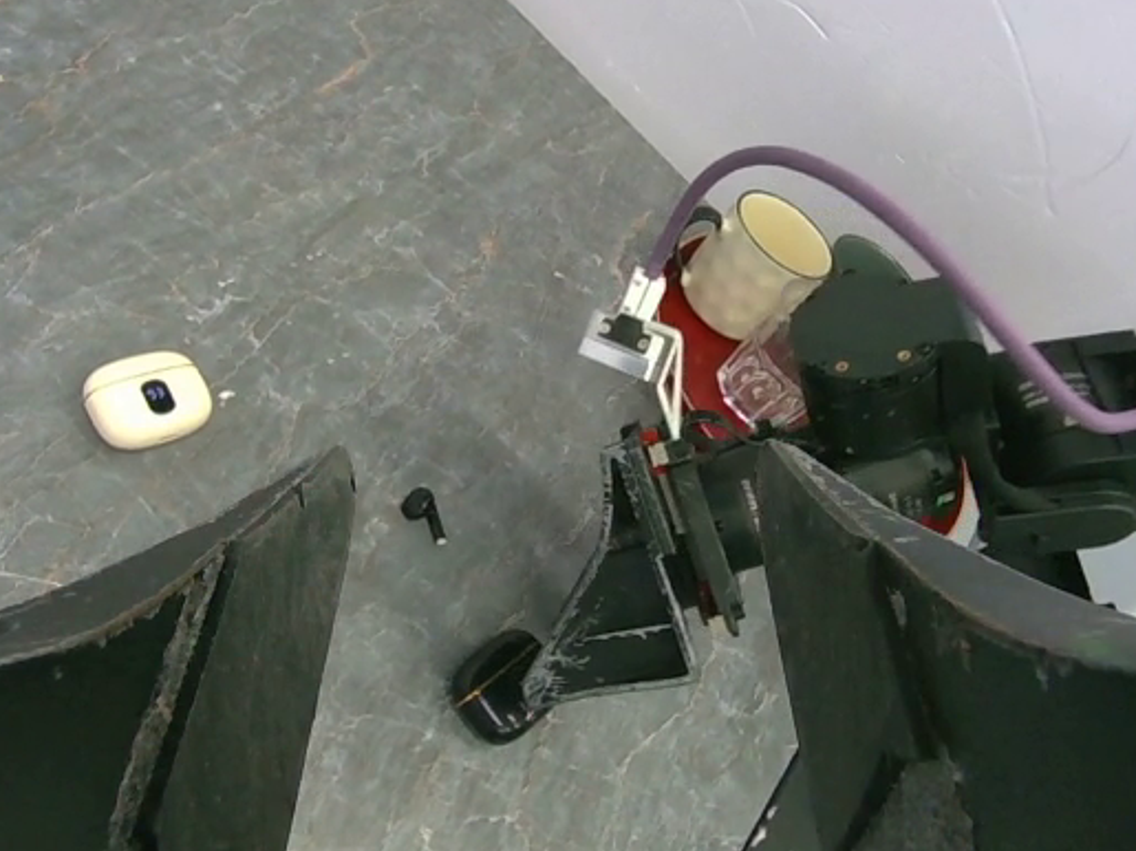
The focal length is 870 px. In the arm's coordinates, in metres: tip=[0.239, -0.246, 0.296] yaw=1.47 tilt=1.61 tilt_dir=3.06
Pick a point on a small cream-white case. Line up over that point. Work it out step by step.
Small cream-white case: pixel (146, 400)
Going straight down, the gripper lands at: (238, 842)
Gap right in the image ≈ -0.090 m
Gap up in the image ≈ 0.169 m
Image right, in the arm's axes = (cos(yaw), sin(yaw)) = (cos(1.47), sin(1.47)) = (0.101, 0.995)
Image up, in the arm's axes = (-sin(yaw), cos(yaw)) = (-0.995, 0.101)
Move = gap right · image right + gap up · image up = -0.090 · (0.101, 0.995) + 0.169 · (-0.995, 0.101) = (-0.177, -0.072) m
Target = tip + move = (0.239, -0.246) + (-0.177, -0.072) = (0.062, -0.318) m
Length of the move = √((-0.177)² + (-0.072)²) = 0.191 m
Lined up before moving (within 0.02 m)? 0.191 ≥ 0.02, so no
